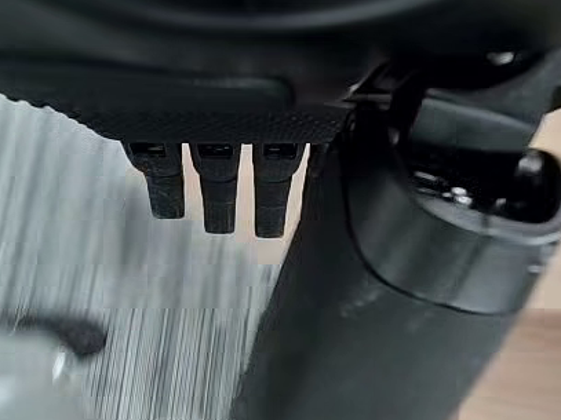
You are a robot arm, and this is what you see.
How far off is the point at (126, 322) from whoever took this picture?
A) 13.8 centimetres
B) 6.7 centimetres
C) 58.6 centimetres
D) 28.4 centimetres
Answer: C)
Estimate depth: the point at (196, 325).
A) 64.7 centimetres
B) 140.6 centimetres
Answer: A)
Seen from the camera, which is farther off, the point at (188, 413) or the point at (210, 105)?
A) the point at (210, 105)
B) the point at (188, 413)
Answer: B)
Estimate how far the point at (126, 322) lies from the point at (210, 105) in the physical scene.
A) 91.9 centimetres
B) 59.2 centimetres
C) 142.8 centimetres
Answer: B)
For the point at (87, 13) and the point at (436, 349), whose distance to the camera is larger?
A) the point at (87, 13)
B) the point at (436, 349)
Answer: B)
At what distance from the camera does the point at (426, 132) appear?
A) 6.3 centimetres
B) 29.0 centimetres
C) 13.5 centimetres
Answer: A)
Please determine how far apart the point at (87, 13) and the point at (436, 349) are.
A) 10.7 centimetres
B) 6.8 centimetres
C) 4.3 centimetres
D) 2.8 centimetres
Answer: B)
